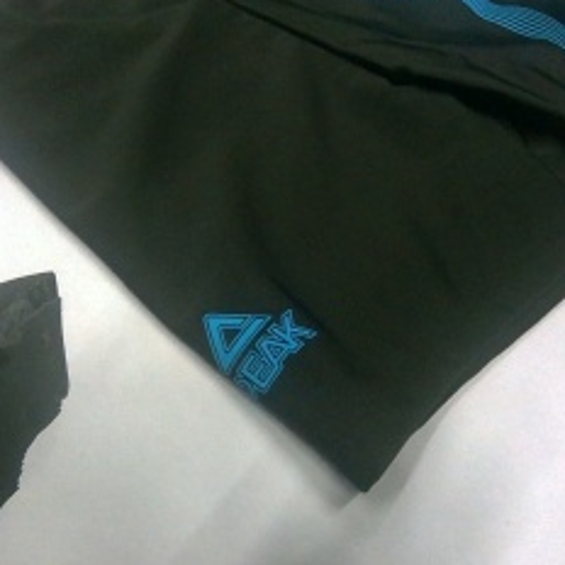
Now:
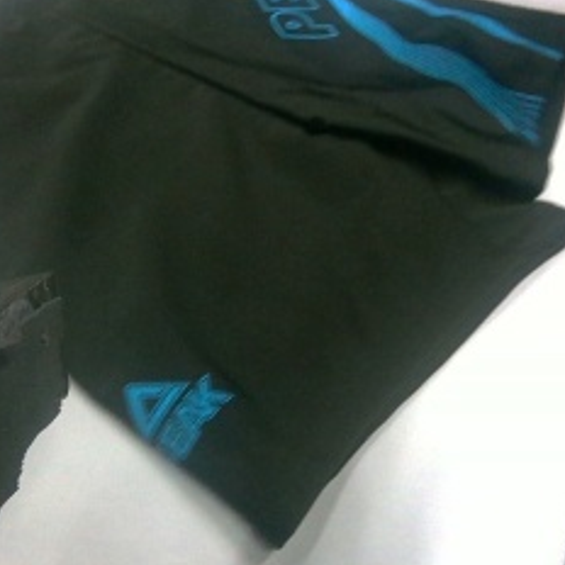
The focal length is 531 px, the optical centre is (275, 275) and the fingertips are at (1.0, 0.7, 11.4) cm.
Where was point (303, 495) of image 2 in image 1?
[390, 439]
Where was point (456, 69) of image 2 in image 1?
[549, 30]
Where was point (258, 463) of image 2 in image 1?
[342, 403]
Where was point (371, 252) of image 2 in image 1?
[459, 204]
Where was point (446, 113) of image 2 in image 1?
[540, 70]
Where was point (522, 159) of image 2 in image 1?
out of view
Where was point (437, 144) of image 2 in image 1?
[531, 100]
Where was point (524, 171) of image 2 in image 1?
out of view
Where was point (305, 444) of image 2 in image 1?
[393, 388]
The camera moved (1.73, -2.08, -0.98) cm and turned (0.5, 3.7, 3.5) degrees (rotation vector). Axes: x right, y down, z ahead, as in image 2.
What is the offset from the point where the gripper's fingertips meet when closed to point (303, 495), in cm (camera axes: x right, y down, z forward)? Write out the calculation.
Match in image 1: (390, 439)
Lens distortion: small
With the camera's turn undone = (390, 439) rotated by (-0.5, -3.7, -3.5) degrees = (365, 436)
Parallax in x = 365 − 303 = 62 px
Pixels from centre = 365 − 275 = 90 px
Depth = (focal length × move right − pixels from centre × move ahead) / parallax = (531 × 1.73 − 90 × (-0.98)) / 62 = (918.63 − (-88.2)) / 62 = 1006.83 / 62 = 16.2 cm
Right of the camera = (x − centre x) × depth / focal length = (303 − 275) × 16.2 / 531 = 0.9 cm
Down from the camera = (y − centre y) × depth / focal length = (495 − 275) × 16.2 / 531 = 6.7 cm
From the fingertips = (right, down, depth) − fingertips = (0.9, 6.7, 16.2) − (1.0, 0.7, 11.4) = (-0.1, 6.0, 4.8) cm
Between the fingers? no
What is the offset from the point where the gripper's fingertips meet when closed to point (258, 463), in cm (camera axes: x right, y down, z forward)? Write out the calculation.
Match in image 1: (342, 403)
Lens distortion: small
With the camera's turn undone = (342, 403) rotated by (-0.5, -3.7, -3.5) degrees = (315, 404)
Parallax in y = 404 − 463 = -59 px
Pixels from centre = 404 − 275 = 129 px
Depth = (focal length × move down − pixels from centre × move ahead) / parallax = (531 × (-2.08) − 129 × (-0.98)) / (-59) = (-1104.48 − (-126.42)) / (-59) = -978.06 / (-59) = 16.6 cm
Right of the camera = (x − centre x) × depth / focal length = (258 − 275) × 16.6 / 531 = -0.5 cm
Down from the camera = (y − centre y) × depth / focal length = (463 − 275) × 16.6 / 531 = 5.9 cm
From the fingertips = (right, down, depth) − fingertips = (-0.5, 5.9, 16.6) − (1.0, 0.7, 11.4) = (-1.5, 5.2, 5.2) cm
Between the fingers? no
